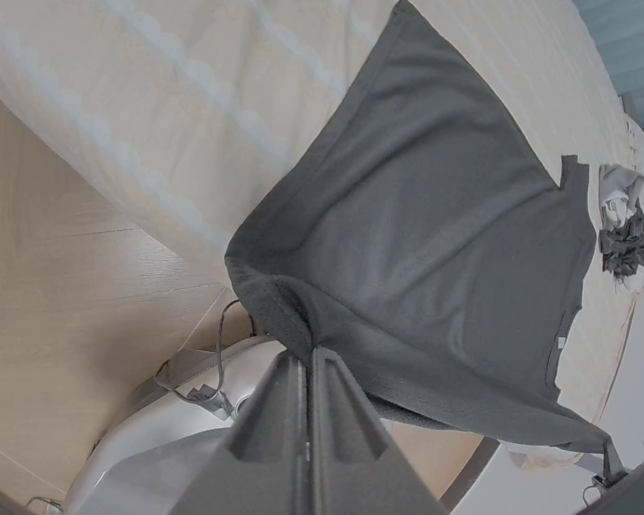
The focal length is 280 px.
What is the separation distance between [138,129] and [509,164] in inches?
14.64

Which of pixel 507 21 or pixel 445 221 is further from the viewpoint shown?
pixel 507 21

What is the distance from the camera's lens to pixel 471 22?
0.842ft

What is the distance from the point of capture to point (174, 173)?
0.157m

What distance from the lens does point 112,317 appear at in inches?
18.67

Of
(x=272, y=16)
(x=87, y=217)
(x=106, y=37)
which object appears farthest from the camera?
(x=87, y=217)

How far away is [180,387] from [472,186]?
45.4cm

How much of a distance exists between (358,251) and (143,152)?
6.61 inches

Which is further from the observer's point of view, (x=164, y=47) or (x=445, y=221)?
(x=445, y=221)

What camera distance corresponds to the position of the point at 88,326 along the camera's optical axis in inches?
17.72

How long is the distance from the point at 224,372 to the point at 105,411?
39.6 cm

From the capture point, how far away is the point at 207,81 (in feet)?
0.499

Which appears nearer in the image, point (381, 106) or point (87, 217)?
point (381, 106)

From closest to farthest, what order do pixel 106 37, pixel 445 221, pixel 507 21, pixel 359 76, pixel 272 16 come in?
pixel 106 37, pixel 272 16, pixel 359 76, pixel 445 221, pixel 507 21

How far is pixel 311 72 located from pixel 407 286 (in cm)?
19.4

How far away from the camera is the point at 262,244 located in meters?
0.183

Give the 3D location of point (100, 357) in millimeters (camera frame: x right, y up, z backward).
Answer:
(-448, -224, -466)

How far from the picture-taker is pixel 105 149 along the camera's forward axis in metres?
0.140

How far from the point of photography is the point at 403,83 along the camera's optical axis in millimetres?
212

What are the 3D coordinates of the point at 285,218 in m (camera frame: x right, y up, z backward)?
(-0.025, 0.027, -0.188)

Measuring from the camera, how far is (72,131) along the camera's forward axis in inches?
5.15

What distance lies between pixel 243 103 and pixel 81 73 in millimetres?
114

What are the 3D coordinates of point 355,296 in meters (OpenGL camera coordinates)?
(0.026, -0.031, -0.219)
